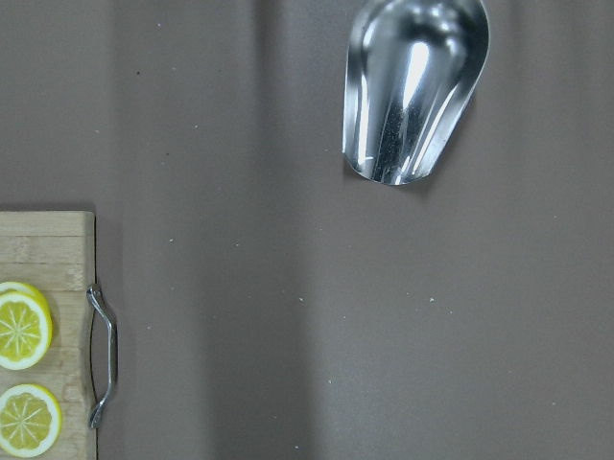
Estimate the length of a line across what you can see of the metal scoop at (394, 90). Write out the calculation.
Actual span ≈ 9.3 cm
Edge pixels: (344, 88), (473, 94)
Span in pixels = √((473 − 344)² + (94 − 88)²) = 129 px
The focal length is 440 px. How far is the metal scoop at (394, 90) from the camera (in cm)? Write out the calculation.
Depth = focal length × actual span ÷ span in pixels = 440 × 9.3 ÷ 129 = 31.7 cm
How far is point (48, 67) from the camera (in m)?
0.38
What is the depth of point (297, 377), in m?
0.36
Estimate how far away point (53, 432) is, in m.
0.36
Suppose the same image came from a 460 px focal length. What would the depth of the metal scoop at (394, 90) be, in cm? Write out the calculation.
Depth = focal length × actual span ÷ span in pixels = 460 × 9.3 ÷ 129 = 33.2 cm
